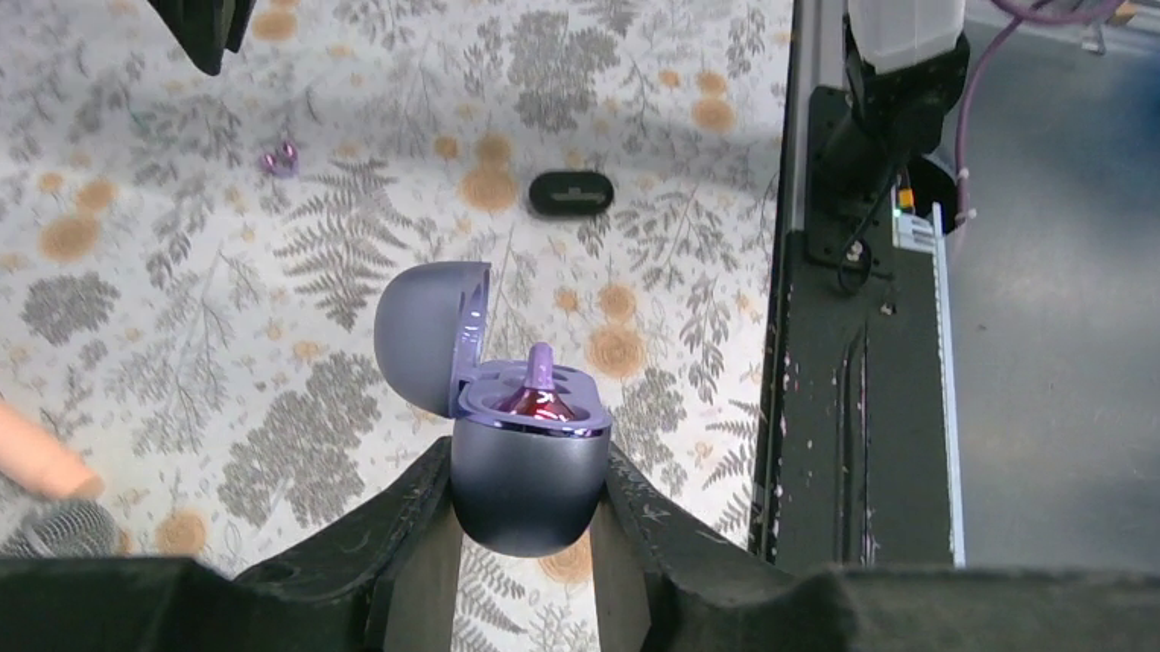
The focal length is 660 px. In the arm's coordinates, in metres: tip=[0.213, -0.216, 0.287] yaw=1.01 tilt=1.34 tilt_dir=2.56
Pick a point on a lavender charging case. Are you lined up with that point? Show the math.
Lavender charging case: at (529, 462)
Where the gripper would land, going straight down: (525, 453)
Error right in the image ≈ -0.001 m
Error up in the image ≈ -0.017 m
Image right, in the arm's axes = (cos(yaw), sin(yaw)) = (cos(1.01), sin(1.01)) = (0.532, 0.847)
Image up, in the arm's axes = (-sin(yaw), cos(yaw)) = (-0.847, 0.532)
Move = error right × image right + error up × image up = -0.001 × (0.532, 0.847) + (-0.017) × (-0.847, 0.532) = (0.014, -0.010) m
Goal = tip + move = (0.213, -0.216) + (0.014, -0.010) = (0.227, -0.226) m
Length of the move = √(0.014² + (-0.010)²) = 0.017 m
Lined up (within 0.02 m)? 0.017 < 0.02, so yes
